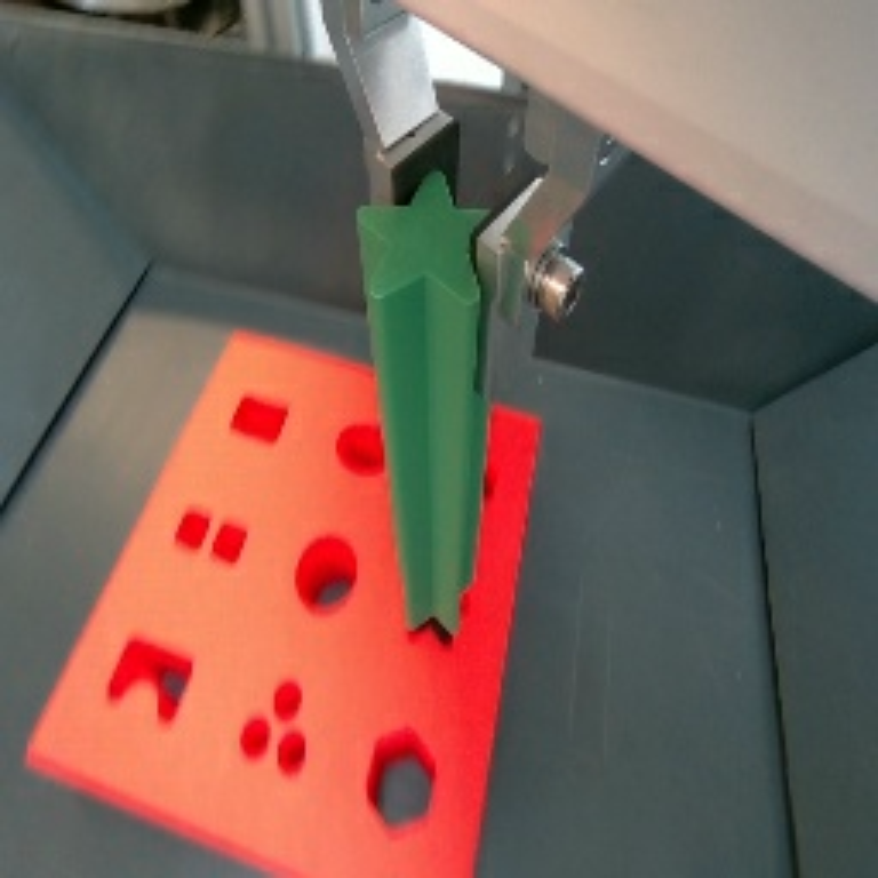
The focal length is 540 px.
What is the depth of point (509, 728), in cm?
32.3
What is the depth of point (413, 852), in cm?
25.2
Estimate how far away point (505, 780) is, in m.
0.311
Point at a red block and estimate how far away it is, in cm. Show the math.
Location: (255, 701)
Endpoints: (121, 560), (502, 675)
Size in the image = √((502 − 121)² + (675 − 560)²) = 398 px
Physical size ≈ 22.8 cm
Distance = focal length × physical size ÷ size in the image = 540 × 22.8 ÷ 398 = 30.9 cm
